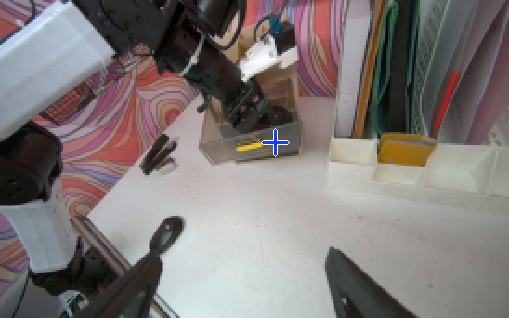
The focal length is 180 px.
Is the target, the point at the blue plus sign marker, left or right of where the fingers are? Right
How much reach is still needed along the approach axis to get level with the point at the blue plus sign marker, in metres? 0.257m
